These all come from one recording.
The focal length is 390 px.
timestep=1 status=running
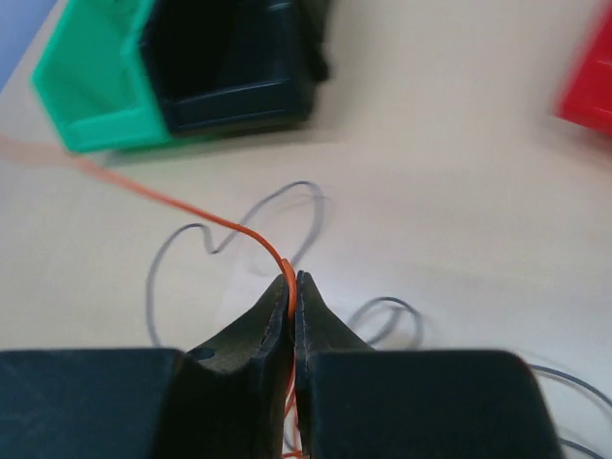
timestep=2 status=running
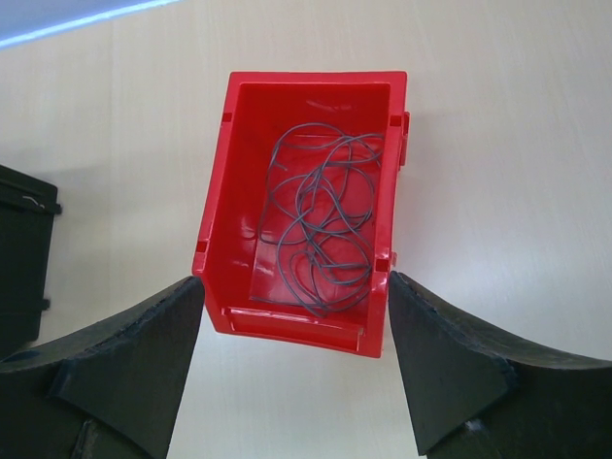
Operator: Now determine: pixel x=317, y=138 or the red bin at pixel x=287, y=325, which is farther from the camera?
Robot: pixel x=317, y=138
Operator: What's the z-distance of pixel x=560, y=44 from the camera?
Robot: 299 mm
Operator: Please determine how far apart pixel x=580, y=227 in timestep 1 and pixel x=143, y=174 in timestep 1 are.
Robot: 323 mm
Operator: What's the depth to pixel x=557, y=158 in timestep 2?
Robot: 281 mm
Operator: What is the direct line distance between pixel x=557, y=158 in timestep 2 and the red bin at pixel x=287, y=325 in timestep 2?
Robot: 232 mm
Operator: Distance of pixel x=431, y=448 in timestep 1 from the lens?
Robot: 29 mm
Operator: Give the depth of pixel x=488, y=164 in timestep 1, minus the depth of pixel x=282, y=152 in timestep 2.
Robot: -97 mm
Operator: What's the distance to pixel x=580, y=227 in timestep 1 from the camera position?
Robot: 183 mm
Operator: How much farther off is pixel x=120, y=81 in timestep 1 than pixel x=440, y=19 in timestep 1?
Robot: 121 mm
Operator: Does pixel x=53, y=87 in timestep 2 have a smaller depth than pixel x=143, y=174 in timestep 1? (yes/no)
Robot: no
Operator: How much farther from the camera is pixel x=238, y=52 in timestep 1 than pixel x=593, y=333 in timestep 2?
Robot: 92 mm
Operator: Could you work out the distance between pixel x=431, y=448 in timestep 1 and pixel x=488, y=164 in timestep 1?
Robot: 214 mm
